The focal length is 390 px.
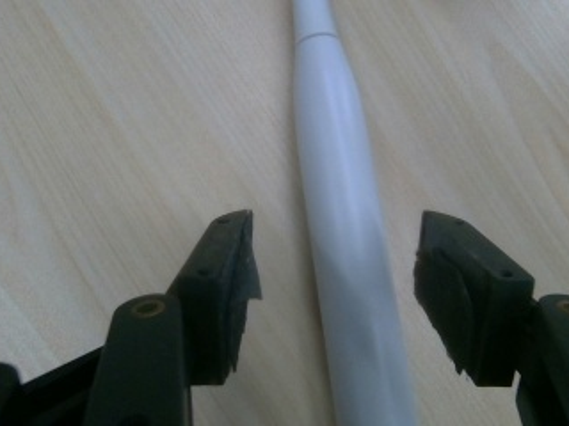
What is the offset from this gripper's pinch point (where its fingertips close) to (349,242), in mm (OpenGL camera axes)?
(8, -3, -15)

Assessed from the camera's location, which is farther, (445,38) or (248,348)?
(445,38)

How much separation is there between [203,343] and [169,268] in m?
0.073

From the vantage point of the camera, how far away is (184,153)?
0.472ft

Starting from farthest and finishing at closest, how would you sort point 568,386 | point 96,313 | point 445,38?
point 445,38, point 96,313, point 568,386

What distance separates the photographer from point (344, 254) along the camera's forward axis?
0.126 m

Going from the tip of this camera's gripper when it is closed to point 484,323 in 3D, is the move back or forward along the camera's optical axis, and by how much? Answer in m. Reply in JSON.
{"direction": "back", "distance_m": 0.042}

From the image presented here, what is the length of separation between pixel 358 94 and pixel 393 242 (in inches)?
2.26

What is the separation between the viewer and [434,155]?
0.153 m

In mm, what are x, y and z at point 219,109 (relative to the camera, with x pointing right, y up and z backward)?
(-24, 39, -147)

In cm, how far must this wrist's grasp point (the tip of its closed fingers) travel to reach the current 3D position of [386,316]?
3.7

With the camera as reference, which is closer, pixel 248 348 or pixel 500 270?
pixel 500 270

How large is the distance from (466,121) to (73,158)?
0.152 m

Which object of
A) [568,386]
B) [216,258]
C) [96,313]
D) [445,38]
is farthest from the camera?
[445,38]

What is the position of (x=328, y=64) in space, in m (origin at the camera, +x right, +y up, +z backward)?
(0.016, 0.053, -0.138)

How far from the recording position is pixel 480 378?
72 mm

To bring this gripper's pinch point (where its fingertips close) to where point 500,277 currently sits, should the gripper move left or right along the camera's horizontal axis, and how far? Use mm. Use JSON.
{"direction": "right", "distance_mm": 25}

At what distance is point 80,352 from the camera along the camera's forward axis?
133 mm

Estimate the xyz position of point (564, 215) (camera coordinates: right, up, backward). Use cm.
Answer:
(11.7, -0.1, -15.6)

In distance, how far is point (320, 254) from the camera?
0.131 m

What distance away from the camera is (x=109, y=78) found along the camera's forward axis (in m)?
0.144

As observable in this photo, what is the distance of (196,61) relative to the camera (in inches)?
5.84

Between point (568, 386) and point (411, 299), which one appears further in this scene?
point (411, 299)

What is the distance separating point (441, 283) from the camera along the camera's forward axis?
0.084 meters

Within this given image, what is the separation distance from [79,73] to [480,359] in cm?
15.5

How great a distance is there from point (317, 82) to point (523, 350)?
10.4cm
